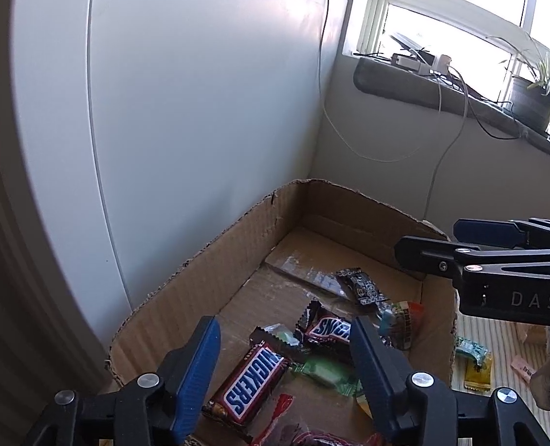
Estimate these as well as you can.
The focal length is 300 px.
I need to know which of point x=212, y=193 and point x=529, y=269 is farther from the camera. Tell me briefly.
Point x=212, y=193 sits farther back.

Please tell me the depth of point x=218, y=371 as seen from the camera. Tell me briefly.
It's about 177 millimeters away.

If you stretched a string from point x=246, y=36 straight to point x=483, y=359, how long would it be? Tell me briefly.
Just about 347 millimeters.

Work out how much farther point x=433, y=158 lies from the camera than point x=139, y=241 does. Tell me briefly.
Point x=433, y=158 is farther by 428 millimeters.

how about point x=483, y=359, is it farther than 100 millimeters from the camera
(yes/no)
yes

Where along the depth axis is point x=246, y=36, counting from the camera? Tell me briefly.
The depth is 215 millimeters.

